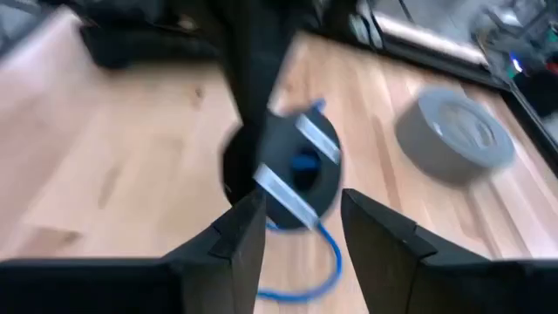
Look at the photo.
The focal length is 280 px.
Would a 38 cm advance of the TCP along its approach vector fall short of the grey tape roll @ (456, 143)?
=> No.
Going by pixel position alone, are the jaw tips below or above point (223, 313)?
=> Above.
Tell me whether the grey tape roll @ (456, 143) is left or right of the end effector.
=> right
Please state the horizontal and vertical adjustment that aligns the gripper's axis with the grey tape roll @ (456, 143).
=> 19.2 cm to the right; 4.3 cm down.
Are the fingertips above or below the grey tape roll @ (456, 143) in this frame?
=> Below.
